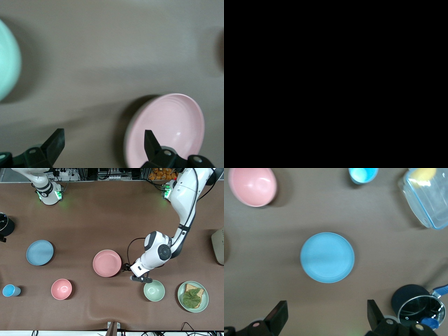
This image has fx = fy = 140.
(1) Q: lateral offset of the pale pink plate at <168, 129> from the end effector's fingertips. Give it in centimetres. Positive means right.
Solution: 13.5
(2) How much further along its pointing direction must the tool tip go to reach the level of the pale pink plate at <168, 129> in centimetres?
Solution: 13.8
